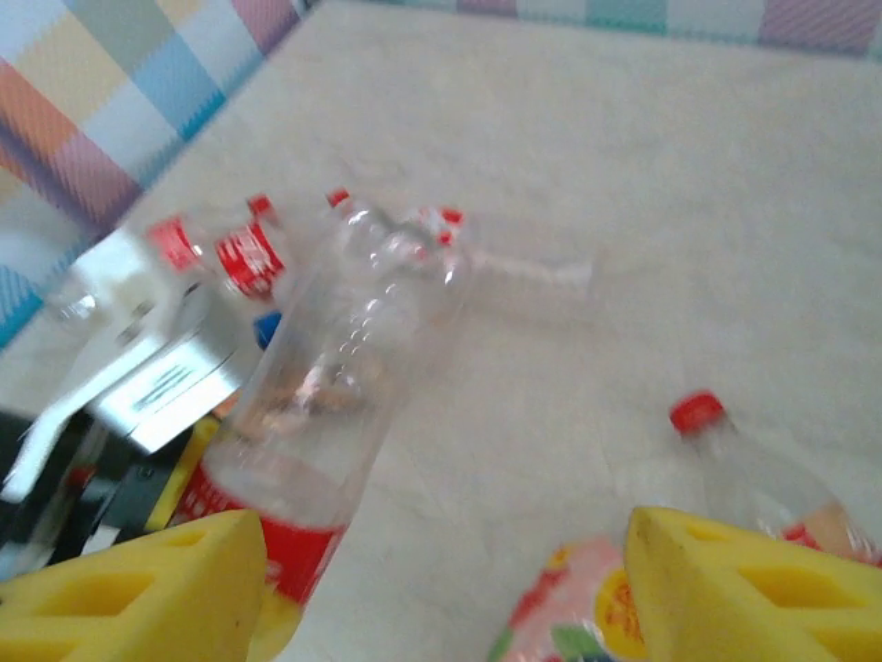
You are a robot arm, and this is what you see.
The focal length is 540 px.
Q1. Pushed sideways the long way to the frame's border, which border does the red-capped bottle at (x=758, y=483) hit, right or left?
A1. left

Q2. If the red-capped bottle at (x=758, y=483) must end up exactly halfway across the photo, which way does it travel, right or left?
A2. left

